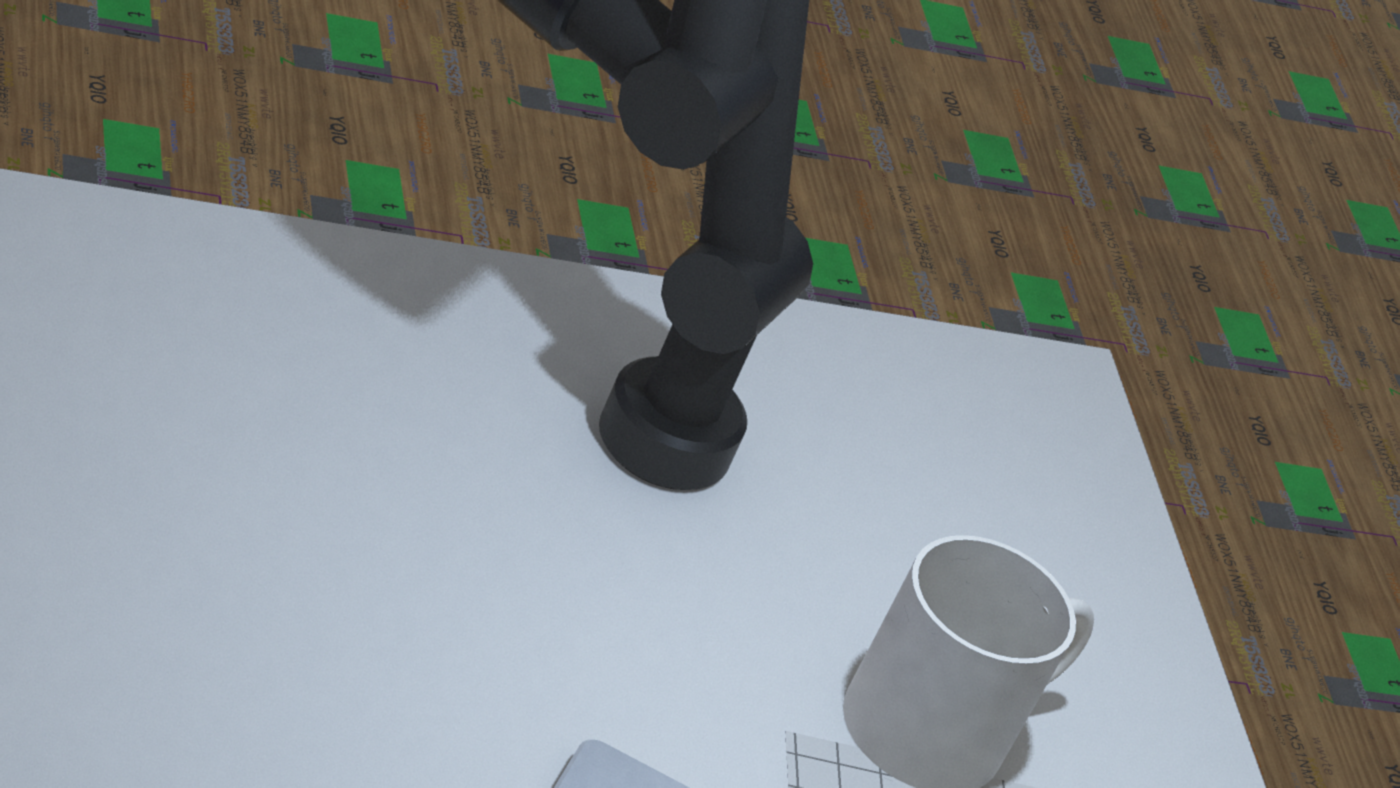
Which one is closer up, the surface at column 1025, row 200 or the mug at column 953, row 686? Format: JSON
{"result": "mug at column 953, row 686"}
which of the surface at column 501, row 246 and the surface at column 989, row 668 does the camera see from farther away
Format: JSON
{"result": "surface at column 501, row 246"}
In the actual world, the mug at column 953, row 686 is how far from the surface at column 501, row 246? In meters, please. Format: JSON
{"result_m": 1.60}
Is the surface at column 899, row 546 nearer to the camera than the surface at column 1221, row 649, or the other way round? Format: JSON
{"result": "surface at column 899, row 546"}
In this picture, how far from the camera is the surface at column 1068, row 606? In meters, please. Format: JSON
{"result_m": 1.77}
